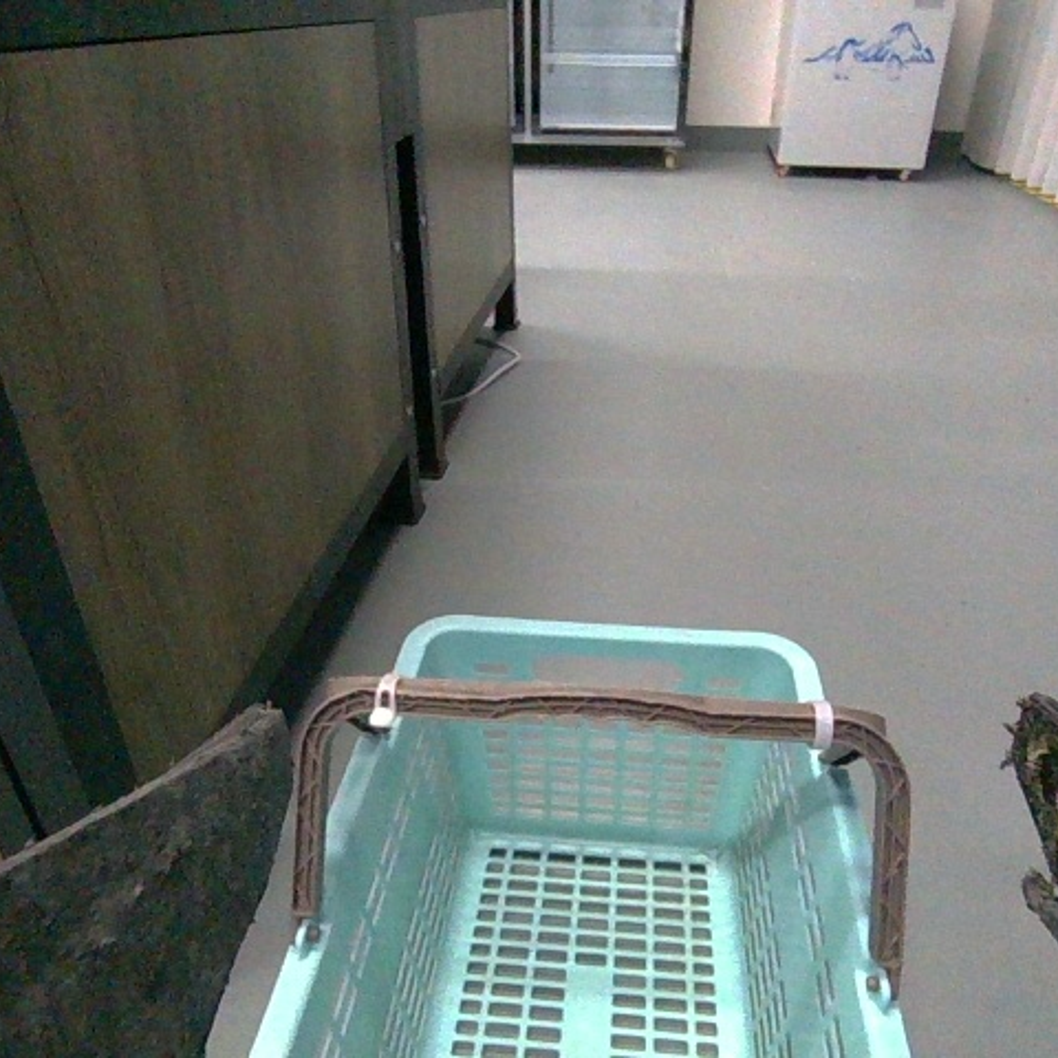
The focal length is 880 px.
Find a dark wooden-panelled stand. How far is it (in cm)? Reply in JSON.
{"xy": [184, 252], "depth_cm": 55.8}
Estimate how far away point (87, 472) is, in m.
0.473
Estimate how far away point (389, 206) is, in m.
0.982
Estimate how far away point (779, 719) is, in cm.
39.8
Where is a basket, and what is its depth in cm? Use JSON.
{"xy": [565, 869], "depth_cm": 67.5}
